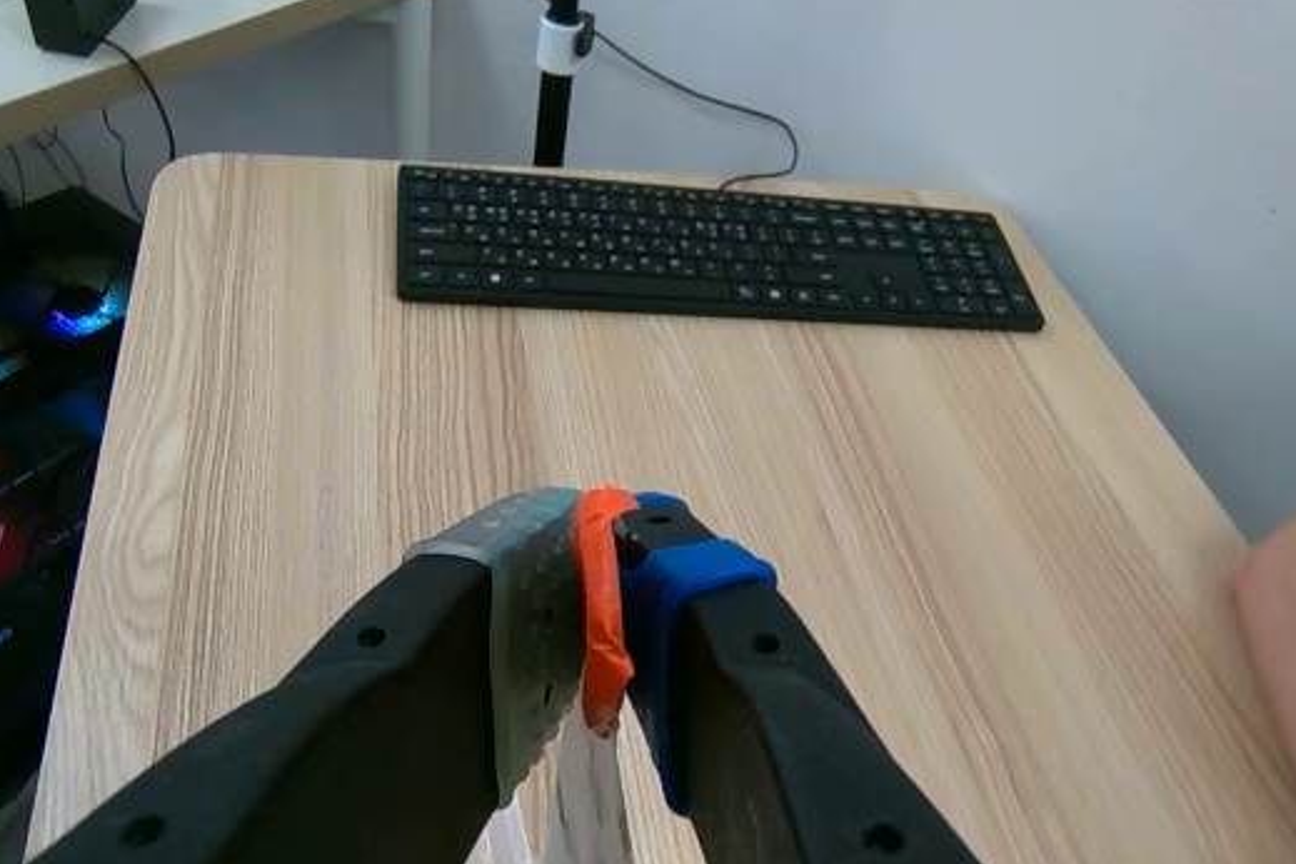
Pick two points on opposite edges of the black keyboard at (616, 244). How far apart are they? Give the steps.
True size ≈ 40.9 cm
Opposite edges: (401, 233), (1016, 266)
Size in pixels = √((1016 - 401)² + (266 - 233)²) = 616 px
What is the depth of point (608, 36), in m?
0.848
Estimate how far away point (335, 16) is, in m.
0.785
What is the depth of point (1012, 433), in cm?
58.0
